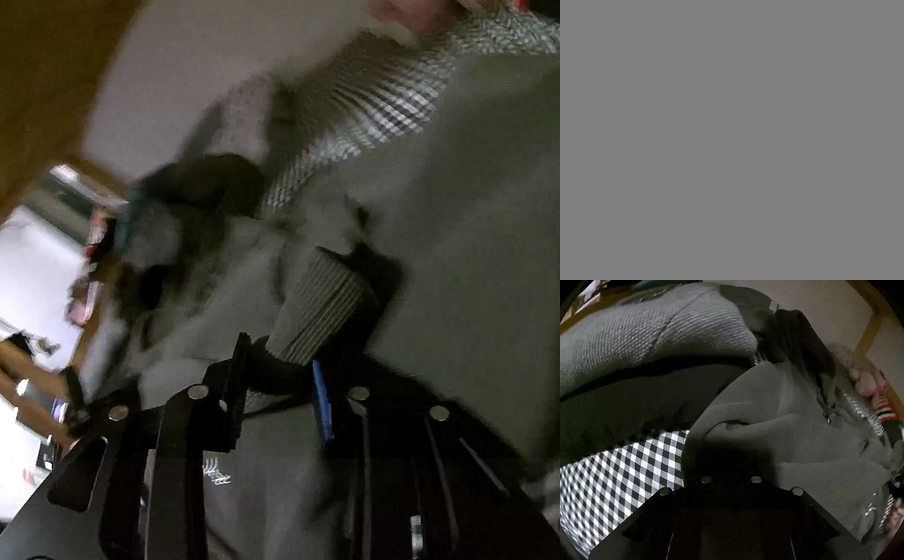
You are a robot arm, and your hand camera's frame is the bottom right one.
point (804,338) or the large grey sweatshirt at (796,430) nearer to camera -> large grey sweatshirt at (796,430)
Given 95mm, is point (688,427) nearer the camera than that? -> no
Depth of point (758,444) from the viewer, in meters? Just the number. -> 0.115
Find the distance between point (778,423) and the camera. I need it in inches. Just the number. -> 5.1
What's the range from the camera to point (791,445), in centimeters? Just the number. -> 13.4
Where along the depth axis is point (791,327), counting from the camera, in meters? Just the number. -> 0.248
